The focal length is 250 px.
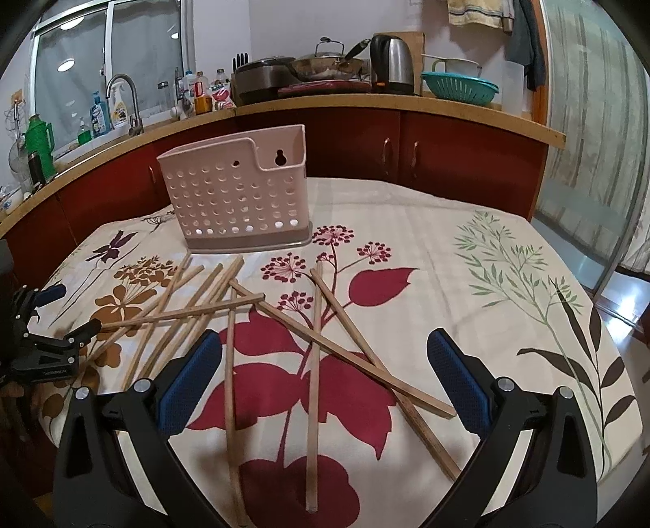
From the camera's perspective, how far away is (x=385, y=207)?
1.328 feet

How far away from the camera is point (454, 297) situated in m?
0.235

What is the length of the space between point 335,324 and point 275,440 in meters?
0.114

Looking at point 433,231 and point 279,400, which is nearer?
point 279,400

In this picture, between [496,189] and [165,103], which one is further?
[165,103]

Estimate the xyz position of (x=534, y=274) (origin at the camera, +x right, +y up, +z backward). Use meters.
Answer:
(0.279, -0.018, -0.250)

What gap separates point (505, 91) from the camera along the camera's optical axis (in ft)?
1.784

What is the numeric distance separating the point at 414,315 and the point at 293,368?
121 millimetres

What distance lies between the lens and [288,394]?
16.8 cm

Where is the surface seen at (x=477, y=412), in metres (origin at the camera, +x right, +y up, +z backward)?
(0.051, -0.051, -0.062)

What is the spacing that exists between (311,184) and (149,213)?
64.1 cm

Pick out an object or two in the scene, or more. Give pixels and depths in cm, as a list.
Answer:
- flowered tablecloth (446, 252): 29.7 cm
- kettle (390, 61): 57.8 cm
- faucet (136, 109): 80.0 cm
- teal colander (459, 89): 59.9 cm
- red-cabinet kitchen counter (406, 101): 49.9 cm
- pink perforated utensil holder (239, 198): 27.8 cm

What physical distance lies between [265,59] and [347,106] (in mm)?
641

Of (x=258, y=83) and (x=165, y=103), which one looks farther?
(x=165, y=103)

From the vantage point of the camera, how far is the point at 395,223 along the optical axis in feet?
1.176

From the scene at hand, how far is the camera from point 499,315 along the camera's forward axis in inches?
8.20

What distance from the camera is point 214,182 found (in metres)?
0.261

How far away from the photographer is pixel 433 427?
0.446 ft
